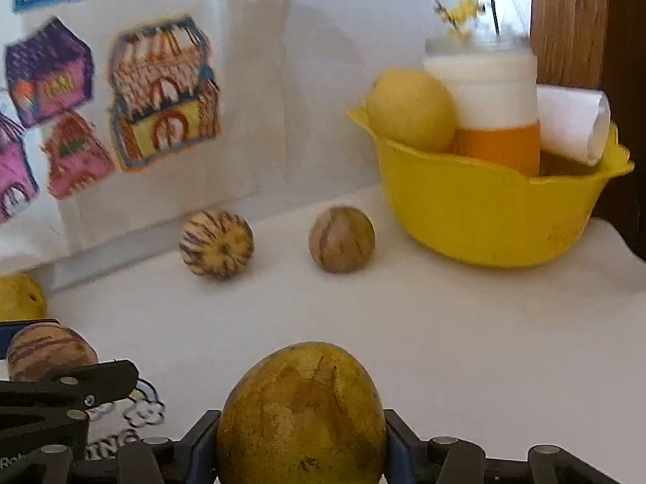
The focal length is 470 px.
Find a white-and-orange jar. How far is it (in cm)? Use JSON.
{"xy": [496, 108], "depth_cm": 26.5}
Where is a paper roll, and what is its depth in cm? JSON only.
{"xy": [573, 119], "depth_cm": 28.0}
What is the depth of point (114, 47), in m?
0.26
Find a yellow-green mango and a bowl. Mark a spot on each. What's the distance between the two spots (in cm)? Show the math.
Yellow-green mango: at (300, 448), depth: about 10.7 cm
Bowl: at (488, 209), depth: about 26.8 cm
Gap in the image plane: about 15.0 cm
Depth gap = 26.8 - 10.7 = 16.1 cm
Total distance = sqrt(gap in the image plane^2 + depth gap^2) = sqrt(15.0^2 + 16.1^2) = 22.0 cm
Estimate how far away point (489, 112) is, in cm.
26.7
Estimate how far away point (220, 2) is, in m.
0.28
